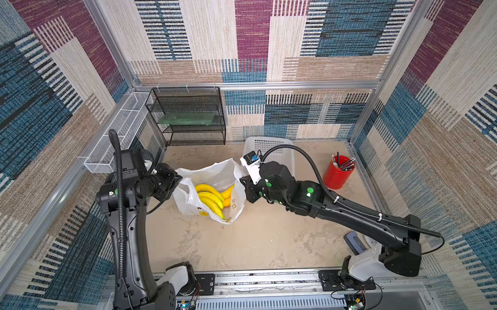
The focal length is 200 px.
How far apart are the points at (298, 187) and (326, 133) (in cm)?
84.7
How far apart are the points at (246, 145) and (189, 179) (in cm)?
48.3
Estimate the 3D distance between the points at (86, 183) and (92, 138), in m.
0.161
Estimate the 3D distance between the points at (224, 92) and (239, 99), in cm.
8.6
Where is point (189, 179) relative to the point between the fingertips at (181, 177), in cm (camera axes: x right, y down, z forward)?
2.8, 0.7, -0.3
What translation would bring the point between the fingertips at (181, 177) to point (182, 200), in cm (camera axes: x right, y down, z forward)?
-0.2, 8.5, 2.3
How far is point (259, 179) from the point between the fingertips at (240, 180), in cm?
10.2
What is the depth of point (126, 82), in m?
0.913
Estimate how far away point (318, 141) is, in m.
1.264
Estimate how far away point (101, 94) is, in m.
0.761
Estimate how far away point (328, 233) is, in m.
0.876
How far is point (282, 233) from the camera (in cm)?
87.7
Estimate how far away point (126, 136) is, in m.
0.729
